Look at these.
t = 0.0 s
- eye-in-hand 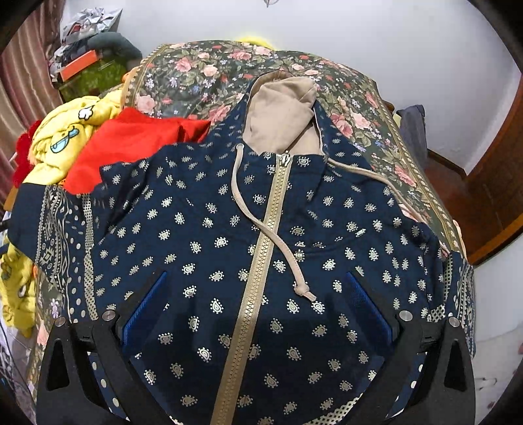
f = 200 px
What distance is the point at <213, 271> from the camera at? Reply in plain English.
I'd estimate 156mm.
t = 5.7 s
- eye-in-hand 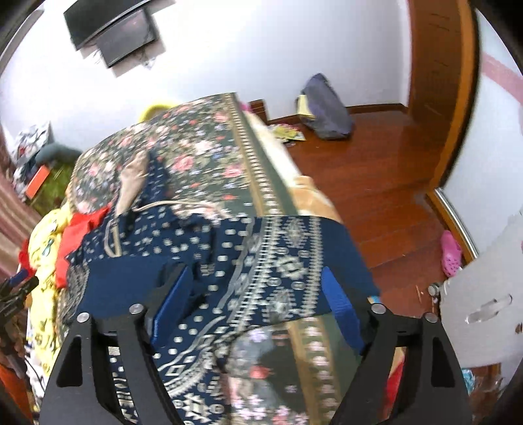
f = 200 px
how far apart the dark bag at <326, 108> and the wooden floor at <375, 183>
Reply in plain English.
576mm
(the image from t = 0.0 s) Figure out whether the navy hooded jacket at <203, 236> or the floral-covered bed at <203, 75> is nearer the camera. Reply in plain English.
Going with the navy hooded jacket.
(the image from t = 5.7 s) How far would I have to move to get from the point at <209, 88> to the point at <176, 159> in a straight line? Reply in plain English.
Around 971mm, point to point.
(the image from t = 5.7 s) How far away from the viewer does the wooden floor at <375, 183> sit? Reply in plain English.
Its depth is about 948mm.
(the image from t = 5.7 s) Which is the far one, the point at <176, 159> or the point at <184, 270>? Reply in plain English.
The point at <176, 159> is the farther one.
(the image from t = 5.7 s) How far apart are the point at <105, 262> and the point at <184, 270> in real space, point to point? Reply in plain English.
Somewhere around 328mm.
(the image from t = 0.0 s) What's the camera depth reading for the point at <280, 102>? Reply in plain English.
Around 243mm.
